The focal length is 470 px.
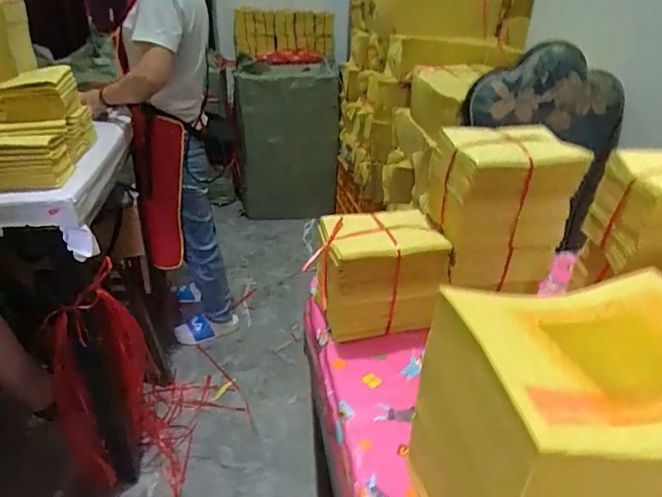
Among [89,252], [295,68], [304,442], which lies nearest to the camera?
[89,252]

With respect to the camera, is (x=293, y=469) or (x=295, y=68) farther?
(x=295, y=68)

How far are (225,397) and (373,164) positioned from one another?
0.995m

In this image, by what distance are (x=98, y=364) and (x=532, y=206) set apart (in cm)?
105.3

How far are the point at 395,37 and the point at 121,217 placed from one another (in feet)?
3.760

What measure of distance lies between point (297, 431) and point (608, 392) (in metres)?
1.196

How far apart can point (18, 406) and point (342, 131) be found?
1591 mm

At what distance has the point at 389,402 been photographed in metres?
0.564

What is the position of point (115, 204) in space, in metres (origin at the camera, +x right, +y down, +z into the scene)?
(-0.606, -0.124, 1.331)

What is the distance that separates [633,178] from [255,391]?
1283 millimetres

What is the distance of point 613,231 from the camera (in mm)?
631

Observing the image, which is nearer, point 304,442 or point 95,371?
point 95,371

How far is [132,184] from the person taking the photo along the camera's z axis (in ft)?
4.562

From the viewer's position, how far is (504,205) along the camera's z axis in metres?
0.615

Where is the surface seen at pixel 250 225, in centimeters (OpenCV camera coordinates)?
(-41.7, -11.9, 246.7)

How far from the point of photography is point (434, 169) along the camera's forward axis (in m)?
0.664

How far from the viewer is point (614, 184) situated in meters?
0.621

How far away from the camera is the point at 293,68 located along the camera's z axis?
2.277 m

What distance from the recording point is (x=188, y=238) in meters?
1.630

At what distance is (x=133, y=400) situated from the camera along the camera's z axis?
47.95 inches

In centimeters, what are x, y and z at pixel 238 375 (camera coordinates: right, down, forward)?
(-32.4, 44.5, 165.5)

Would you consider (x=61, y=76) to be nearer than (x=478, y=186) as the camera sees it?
No

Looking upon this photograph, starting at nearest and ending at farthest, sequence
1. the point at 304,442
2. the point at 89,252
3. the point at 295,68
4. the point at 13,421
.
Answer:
the point at 89,252 < the point at 13,421 < the point at 304,442 < the point at 295,68
